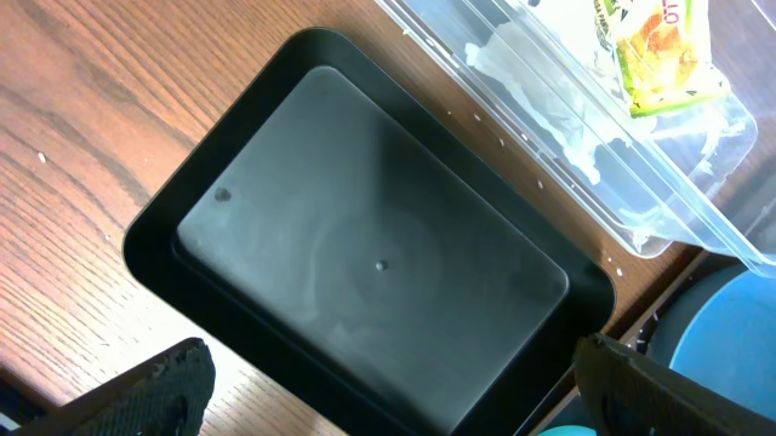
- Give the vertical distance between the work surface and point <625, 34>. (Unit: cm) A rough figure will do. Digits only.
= 4
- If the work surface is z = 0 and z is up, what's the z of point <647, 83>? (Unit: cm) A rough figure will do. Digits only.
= 4
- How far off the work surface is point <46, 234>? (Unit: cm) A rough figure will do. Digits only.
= 0
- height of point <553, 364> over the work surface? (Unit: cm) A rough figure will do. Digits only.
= 3
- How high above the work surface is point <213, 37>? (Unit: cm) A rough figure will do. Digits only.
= 0
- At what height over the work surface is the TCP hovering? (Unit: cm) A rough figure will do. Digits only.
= 18
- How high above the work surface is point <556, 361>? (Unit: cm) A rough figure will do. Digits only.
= 3
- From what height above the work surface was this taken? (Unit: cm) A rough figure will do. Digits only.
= 28
